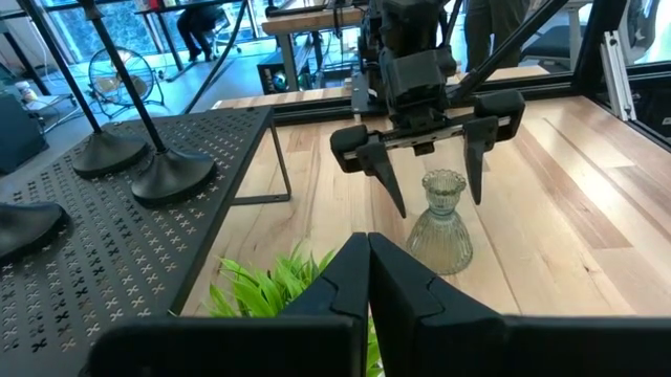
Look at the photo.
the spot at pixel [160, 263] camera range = 8.5 in
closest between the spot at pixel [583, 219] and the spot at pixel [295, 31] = the spot at pixel [583, 219]
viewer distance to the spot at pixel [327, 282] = 2.8 in
